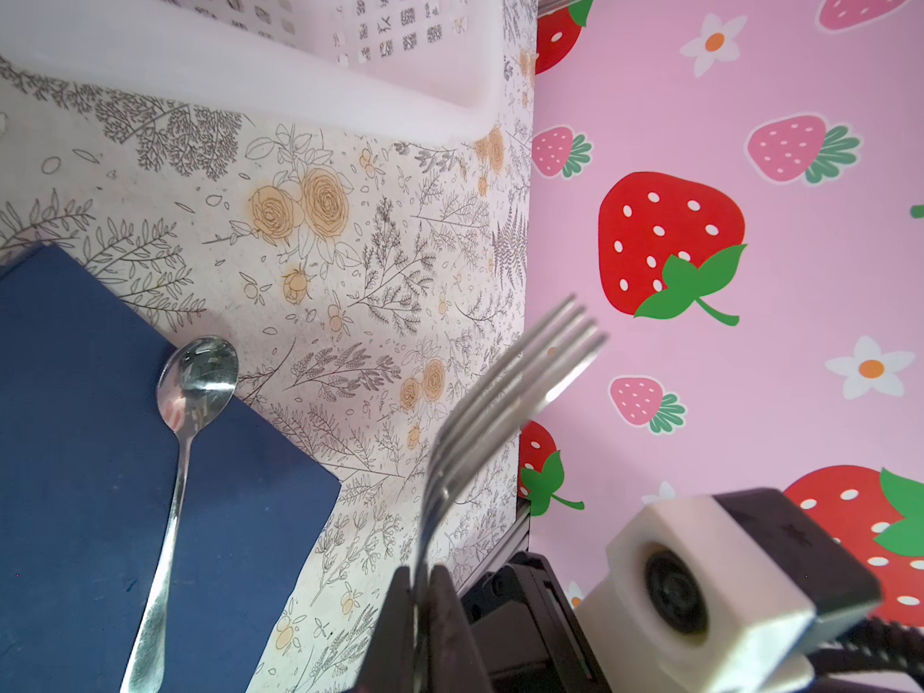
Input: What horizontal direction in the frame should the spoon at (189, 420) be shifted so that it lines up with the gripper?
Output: right
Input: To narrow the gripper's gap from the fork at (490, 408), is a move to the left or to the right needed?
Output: right
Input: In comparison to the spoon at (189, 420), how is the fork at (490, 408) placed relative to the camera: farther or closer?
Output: closer
